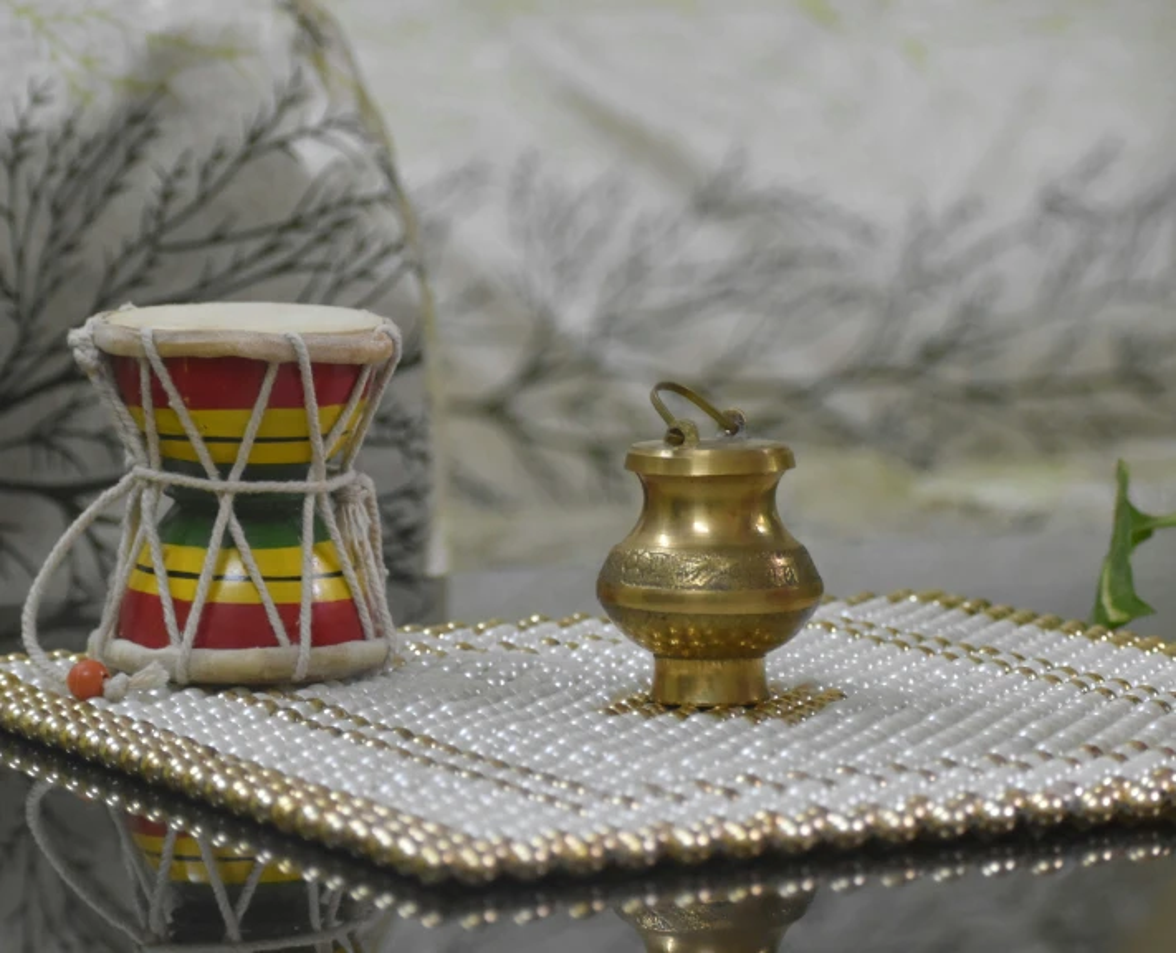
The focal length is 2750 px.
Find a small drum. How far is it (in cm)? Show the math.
Position in the image: (243, 492)
Opposite edges: (234, 303), (253, 684)
Span in the image = √((253 - 234)² + (684 - 303)²) = 381 px
Real span ≈ 11.2 cm
Depth = focal length × real span / span in the image = 2750 × 11.2 / 381 = 80.8 cm
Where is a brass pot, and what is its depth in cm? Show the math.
Position in the image: (710, 561)
Opposite edges: (703, 399), (713, 703)
Span in the image = √((713 - 703)² + (703 - 399)²) = 304 px
Real span ≈ 8.4 cm
Depth = focal length × real span / span in the image = 2750 × 8.4 / 304 = 76.0 cm
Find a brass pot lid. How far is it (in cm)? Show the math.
Position in the image: (707, 450)
Opposite edges: (634, 444), (794, 459)
Span in the image = √((794 - 634)² + (459 - 444)²) = 161 px
Real span ≈ 4.4 cm
Depth = focal length × real span / span in the image = 2750 × 4.4 / 161 = 75.2 cm
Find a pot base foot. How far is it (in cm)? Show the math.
Position in the image: (708, 682)
Opposite edges: (654, 682), (766, 682)
Span in the image = 766 - 654 = 112 px
Real span ≈ 3.1 cm
Depth = focal length × real span / span in the image = 2750 × 3.1 / 112 = 76.1 cm
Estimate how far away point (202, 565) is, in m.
0.806
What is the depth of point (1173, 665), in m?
0.819
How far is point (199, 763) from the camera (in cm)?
70.7
